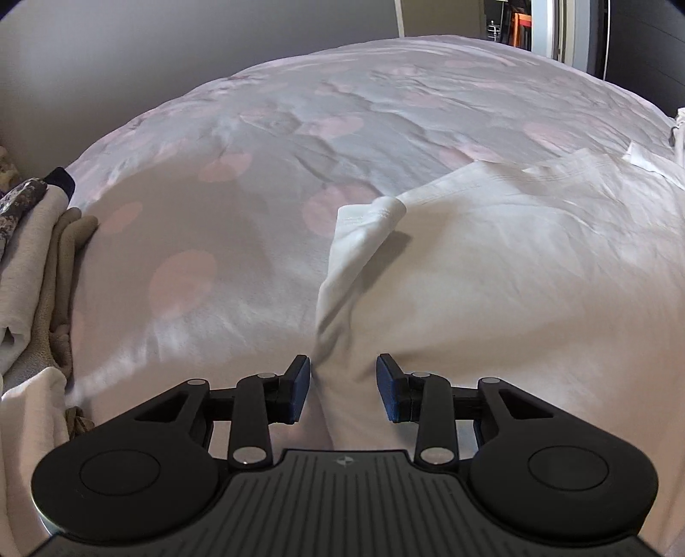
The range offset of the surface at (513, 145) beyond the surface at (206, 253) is 4.9 cm.
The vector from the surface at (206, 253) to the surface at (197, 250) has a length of 1.5 cm.
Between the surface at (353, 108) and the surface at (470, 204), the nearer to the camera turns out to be the surface at (470, 204).
